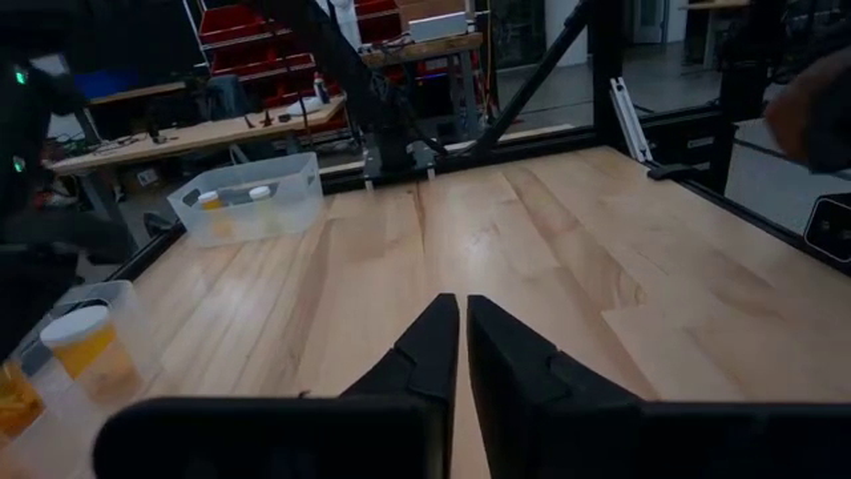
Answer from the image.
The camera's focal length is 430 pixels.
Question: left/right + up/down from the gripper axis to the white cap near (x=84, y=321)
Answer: 28 cm to the left; 11 cm down.

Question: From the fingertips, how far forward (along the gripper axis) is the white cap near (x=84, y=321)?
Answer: 19 cm.

